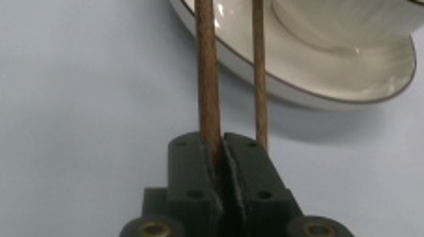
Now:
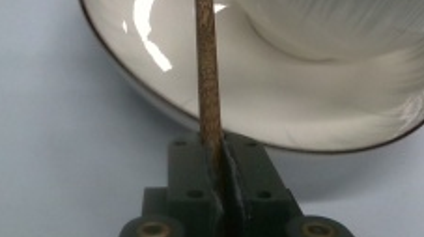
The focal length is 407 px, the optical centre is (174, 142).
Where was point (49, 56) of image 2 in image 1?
[122, 2]
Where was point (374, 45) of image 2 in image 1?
[366, 35]
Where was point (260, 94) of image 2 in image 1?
[276, 61]
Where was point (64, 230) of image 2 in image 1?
[129, 118]
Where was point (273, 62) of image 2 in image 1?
[288, 43]
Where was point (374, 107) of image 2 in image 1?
[358, 87]
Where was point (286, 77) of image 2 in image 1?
[296, 55]
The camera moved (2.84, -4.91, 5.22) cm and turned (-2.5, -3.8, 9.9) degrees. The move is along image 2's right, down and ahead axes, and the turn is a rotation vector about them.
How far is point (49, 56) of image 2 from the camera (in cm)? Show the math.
Same point in image 1: (122, 2)
Lens distortion: small
Corrected for the turn = (122, 2) rotated by (2.5, 3.8, -9.9) degrees = (124, -8)
Disparity in x = 124 − 49 = 75 px
Pixels from centre = 124 − 174 = -50 px
Depth = (focal length × move right − pixels from centre × move ahead) ÷ disparity = (407 × 2.84 − (-50) × 5.22) ÷ 75 = (1155.88 − (-261)) ÷ 75 = 1416.88 ÷ 75 = 18.9 cm
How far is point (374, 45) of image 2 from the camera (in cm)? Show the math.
Same point in image 1: (366, 35)
Lens distortion: small
Corrected for the turn = (366, 35) rotated by (2.5, 3.8, -9.9) degrees = (379, -24)
Disparity in y = -24 − 45 = -69 px
Pixels from centre = -24 − 142 = -166 px
Depth = (focal length × move down − pixels from centre × move ahead) ÷ disparity = (407 × (-4.91) − (-166) × 5.22) ÷ (-69) = (-1998.37 − (-866.52)) ÷ (-69) = -1131.85 ÷ (-69) = 16.4 cm
